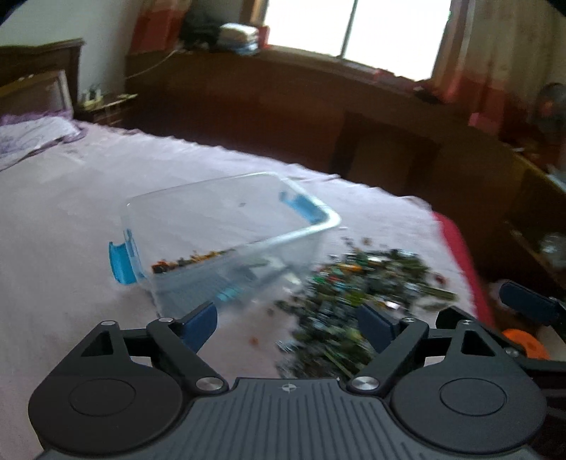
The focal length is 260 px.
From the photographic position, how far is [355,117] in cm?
136.4

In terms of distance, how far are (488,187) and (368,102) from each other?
0.827m

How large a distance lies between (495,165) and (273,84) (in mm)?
1345

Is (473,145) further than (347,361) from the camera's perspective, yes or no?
Yes

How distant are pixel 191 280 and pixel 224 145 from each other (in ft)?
5.027

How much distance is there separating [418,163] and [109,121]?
192.3 centimetres

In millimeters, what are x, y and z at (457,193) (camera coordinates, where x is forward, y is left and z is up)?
(1299, -989, 291)

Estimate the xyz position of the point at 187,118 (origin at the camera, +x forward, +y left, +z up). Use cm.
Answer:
(155.9, 68.5, 84.7)

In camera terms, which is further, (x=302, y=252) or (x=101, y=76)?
(x=101, y=76)

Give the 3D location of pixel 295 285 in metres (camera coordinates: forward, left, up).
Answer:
(0.452, -0.013, -0.072)

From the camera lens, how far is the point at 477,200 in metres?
1.199

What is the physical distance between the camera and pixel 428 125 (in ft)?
4.113

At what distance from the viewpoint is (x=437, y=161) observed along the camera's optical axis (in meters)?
1.356

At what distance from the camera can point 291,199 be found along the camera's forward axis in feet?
1.480

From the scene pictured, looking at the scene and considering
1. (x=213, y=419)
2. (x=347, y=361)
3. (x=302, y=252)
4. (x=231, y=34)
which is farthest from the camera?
(x=231, y=34)

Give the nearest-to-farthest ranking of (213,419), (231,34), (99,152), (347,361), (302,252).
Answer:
(213,419), (347,361), (302,252), (99,152), (231,34)

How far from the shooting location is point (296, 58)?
1563 mm

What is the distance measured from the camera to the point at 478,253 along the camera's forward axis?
1.235 m

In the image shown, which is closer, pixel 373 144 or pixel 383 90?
pixel 383 90

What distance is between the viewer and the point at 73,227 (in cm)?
43.9

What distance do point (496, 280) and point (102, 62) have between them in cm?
290.6

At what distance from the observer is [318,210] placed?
0.405 metres

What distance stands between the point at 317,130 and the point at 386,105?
1.414ft
